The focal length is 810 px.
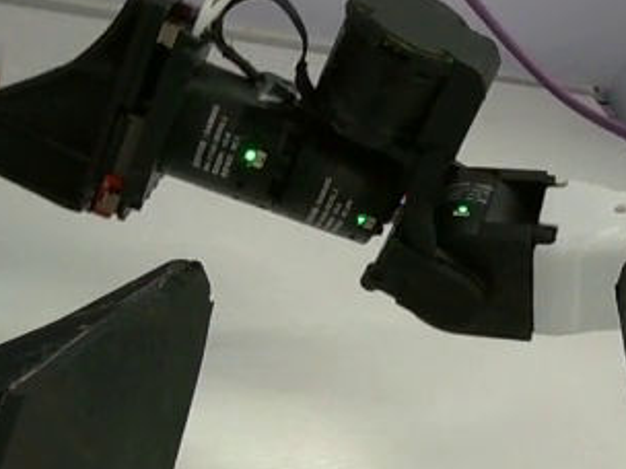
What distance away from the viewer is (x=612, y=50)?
3.438ft

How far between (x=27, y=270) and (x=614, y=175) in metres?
0.65

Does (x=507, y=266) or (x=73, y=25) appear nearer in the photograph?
(x=507, y=266)

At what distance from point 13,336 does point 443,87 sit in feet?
1.00

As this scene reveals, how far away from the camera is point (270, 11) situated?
2.762 ft

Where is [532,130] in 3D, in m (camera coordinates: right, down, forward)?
(0.253, -0.120, 0.901)

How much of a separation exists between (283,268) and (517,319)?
0.908 feet

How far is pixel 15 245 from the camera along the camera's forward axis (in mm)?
539

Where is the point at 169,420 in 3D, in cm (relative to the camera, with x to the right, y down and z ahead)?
(-2.2, 2.9, 13.5)

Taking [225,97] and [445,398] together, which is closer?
[225,97]

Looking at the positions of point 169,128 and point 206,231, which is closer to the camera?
point 169,128

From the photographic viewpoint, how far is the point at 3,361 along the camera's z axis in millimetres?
103

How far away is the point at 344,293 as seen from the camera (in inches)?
24.36

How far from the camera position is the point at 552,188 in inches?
14.59

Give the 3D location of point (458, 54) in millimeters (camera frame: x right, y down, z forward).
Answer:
(60, -74, 324)

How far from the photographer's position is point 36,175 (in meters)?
0.37

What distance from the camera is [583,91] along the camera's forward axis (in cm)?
107.4

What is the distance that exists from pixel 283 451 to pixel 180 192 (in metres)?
0.22

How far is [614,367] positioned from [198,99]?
0.48 metres

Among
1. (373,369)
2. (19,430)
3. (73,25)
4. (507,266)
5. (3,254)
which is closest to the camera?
(19,430)

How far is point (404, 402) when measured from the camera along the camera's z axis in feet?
1.87

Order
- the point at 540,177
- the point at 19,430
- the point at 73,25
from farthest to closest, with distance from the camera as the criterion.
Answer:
the point at 73,25 > the point at 540,177 > the point at 19,430

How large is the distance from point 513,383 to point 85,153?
39.0 centimetres
